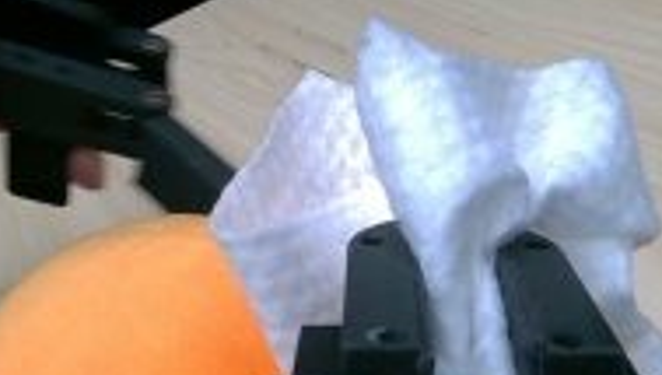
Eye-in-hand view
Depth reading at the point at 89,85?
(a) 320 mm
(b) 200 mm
(b) 200 mm
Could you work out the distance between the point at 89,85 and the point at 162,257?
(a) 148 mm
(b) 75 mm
(b) 75 mm
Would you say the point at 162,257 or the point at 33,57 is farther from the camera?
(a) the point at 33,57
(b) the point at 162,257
(a) the point at 33,57
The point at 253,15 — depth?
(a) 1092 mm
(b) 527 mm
(b) 527 mm
